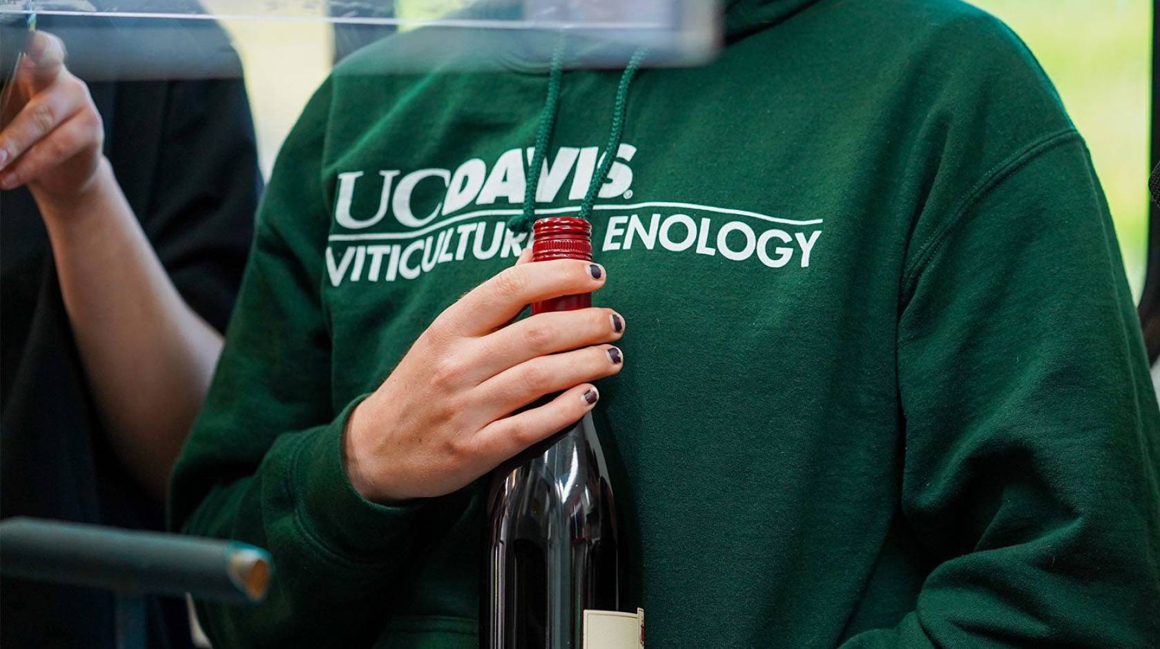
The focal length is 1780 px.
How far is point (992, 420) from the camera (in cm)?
87.7
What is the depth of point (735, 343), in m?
0.929
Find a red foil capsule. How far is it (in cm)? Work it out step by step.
Position in the image: (561, 248)
Edges: (561, 217), (561, 310)
Size in pixels = 310 - 217 = 93 px
True size ≈ 4.7 cm
Distance = focal length × true size / size in pixels = 1780 × 4.7 / 93 = 90.0 cm
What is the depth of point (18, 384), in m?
1.154
